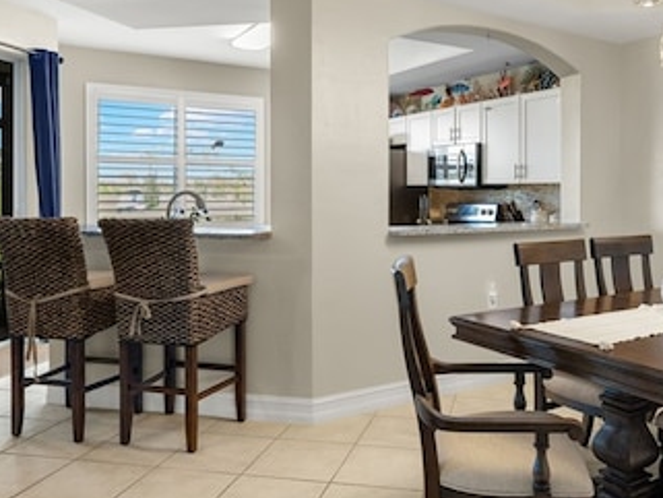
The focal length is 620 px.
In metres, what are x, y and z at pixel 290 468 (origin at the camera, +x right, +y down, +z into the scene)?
(-0.16, 0.93, 2.81)

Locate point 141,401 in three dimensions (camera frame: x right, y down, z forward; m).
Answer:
(-1.00, 0.81, 3.60)

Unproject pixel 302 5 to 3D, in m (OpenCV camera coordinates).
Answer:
(-0.14, -1.28, 3.21)

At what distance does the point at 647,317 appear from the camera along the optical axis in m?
2.18

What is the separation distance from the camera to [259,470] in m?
2.81

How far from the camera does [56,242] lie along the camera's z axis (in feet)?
10.0

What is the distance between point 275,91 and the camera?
3.32m

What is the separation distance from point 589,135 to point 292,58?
87.1 inches

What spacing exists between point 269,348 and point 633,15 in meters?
2.90

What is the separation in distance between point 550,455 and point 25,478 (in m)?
2.17

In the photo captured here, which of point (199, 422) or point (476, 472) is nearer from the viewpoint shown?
point (476, 472)

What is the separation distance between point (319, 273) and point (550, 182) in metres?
2.70

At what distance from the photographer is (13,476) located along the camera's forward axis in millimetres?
2856

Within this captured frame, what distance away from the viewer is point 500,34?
3.75 meters

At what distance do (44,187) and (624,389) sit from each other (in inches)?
182

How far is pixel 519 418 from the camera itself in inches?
62.8

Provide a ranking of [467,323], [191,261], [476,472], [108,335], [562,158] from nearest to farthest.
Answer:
[476,472] → [467,323] → [191,261] → [108,335] → [562,158]

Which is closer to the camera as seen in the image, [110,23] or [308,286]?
[308,286]

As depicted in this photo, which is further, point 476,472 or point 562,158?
point 562,158

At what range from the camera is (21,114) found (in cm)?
516

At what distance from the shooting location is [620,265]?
2868 millimetres

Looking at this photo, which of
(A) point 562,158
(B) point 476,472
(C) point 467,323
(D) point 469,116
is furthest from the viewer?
(D) point 469,116

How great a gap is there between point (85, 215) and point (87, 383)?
274 cm
